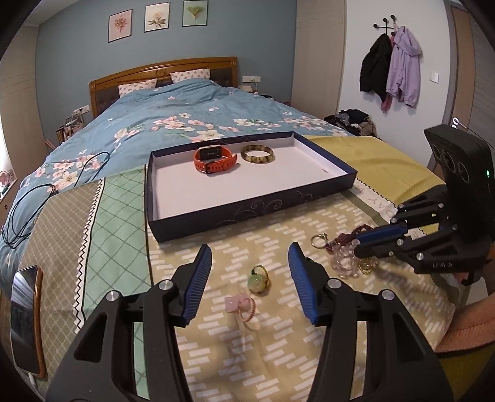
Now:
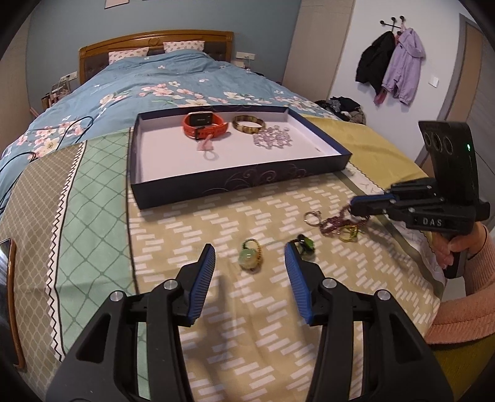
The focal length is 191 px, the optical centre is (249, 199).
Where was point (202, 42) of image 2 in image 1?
[207, 70]
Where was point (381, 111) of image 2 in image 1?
[390, 118]
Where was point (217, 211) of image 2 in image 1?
[229, 241]
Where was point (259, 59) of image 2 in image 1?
[265, 81]
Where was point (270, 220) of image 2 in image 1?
[278, 246]
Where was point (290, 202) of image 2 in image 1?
[298, 227]
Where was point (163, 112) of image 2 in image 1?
[174, 148]
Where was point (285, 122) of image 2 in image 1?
[292, 147]
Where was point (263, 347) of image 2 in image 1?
[270, 361]
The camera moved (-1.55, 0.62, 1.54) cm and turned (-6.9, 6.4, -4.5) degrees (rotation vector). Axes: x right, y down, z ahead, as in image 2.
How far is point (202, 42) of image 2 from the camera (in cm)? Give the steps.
Match in image 1: (207, 70)
Lens distortion: too large to triangulate
Depth ≈ 148.6 cm
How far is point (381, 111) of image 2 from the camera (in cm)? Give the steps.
Match in image 1: (390, 118)
Lens distortion: too large to triangulate
Depth ≈ 129.8 cm
